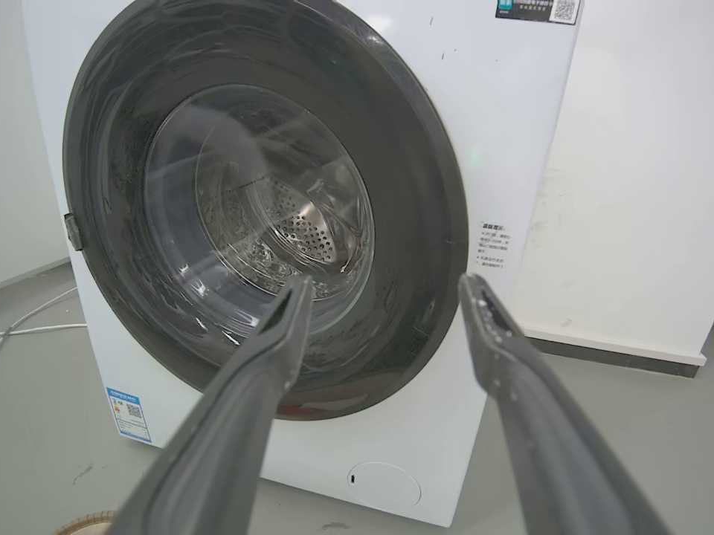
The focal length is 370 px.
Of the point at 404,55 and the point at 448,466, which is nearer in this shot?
the point at 404,55

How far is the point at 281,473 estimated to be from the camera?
0.635 metres

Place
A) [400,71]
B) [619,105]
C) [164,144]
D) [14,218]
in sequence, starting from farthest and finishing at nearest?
[14,218] > [619,105] > [164,144] > [400,71]

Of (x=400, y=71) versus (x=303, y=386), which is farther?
(x=303, y=386)

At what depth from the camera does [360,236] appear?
436mm

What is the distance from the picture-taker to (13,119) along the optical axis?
1065 millimetres

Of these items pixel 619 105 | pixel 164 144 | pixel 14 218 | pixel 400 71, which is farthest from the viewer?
pixel 14 218

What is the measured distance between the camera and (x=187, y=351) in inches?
20.33

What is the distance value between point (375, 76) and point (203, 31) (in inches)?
7.00

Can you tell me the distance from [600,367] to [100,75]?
3.780 feet

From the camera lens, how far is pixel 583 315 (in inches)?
35.25

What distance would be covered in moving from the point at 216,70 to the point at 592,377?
101.4 centimetres

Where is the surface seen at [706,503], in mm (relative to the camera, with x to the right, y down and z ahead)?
(628, 427, 592)

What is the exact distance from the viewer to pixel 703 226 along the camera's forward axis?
2.387 ft

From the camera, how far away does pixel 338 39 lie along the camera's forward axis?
30.8cm

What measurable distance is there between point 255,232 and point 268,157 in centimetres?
11.6

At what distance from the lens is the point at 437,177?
1.020 ft

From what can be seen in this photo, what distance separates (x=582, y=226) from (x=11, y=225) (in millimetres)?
1611

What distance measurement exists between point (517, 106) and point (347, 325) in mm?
287

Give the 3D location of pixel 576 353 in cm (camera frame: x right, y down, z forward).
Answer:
(58.3, 22.9, 94.1)

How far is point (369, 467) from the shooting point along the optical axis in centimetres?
55.7

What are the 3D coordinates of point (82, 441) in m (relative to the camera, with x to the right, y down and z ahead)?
(-0.536, 0.341, 0.729)
